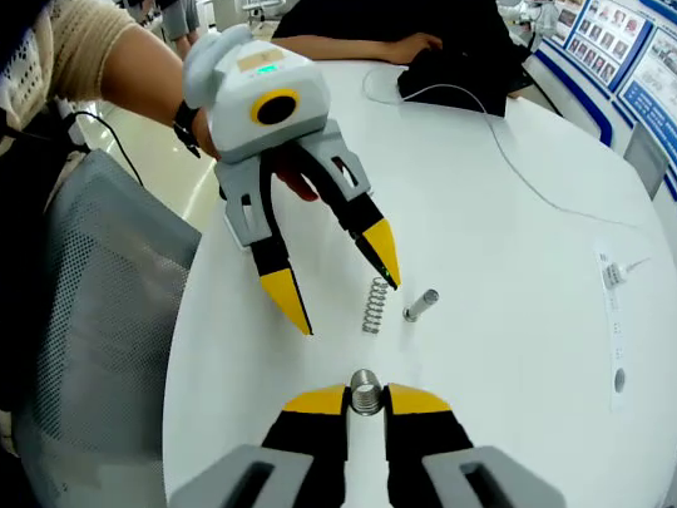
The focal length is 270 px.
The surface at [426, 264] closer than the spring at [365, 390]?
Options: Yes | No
No

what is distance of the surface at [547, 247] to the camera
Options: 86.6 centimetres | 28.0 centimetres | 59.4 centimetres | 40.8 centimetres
28.0 centimetres

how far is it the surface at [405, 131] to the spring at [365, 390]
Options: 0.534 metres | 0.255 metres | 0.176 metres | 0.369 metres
0.369 metres

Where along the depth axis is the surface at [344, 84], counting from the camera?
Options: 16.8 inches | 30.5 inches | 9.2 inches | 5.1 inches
16.8 inches

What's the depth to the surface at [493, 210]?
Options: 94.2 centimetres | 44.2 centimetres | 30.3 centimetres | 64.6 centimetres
30.3 centimetres

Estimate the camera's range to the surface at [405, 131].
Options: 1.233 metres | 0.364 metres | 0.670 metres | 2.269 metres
0.364 metres

